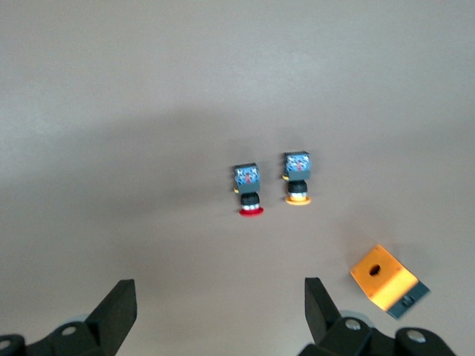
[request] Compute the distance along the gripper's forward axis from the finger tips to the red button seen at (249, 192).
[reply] about 10.8 in
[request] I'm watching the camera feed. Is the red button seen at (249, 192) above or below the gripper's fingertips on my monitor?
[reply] above
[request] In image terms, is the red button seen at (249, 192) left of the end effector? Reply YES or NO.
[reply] NO
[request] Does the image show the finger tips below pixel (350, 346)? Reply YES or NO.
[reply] NO
